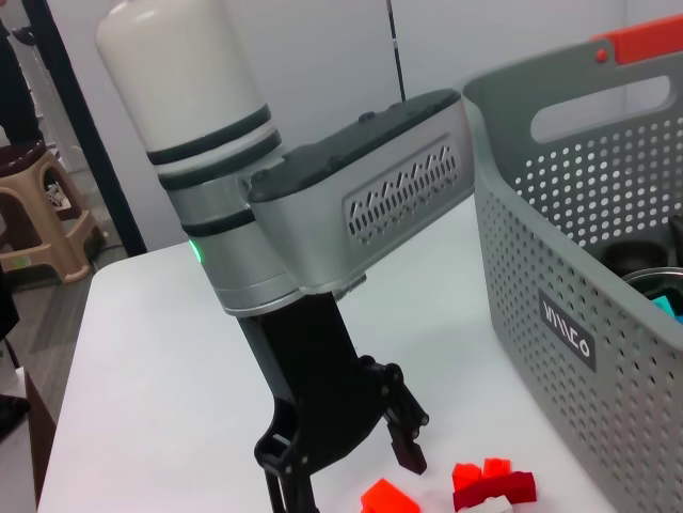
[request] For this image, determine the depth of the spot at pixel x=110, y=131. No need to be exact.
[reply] 80 centimetres
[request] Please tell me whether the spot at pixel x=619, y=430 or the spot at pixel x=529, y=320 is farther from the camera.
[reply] The spot at pixel x=529, y=320
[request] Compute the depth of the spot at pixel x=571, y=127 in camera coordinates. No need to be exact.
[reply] 89 centimetres
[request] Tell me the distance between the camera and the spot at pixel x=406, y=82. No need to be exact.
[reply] 88 centimetres
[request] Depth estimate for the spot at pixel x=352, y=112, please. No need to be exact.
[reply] 88 centimetres
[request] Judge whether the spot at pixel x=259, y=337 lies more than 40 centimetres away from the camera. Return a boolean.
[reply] False
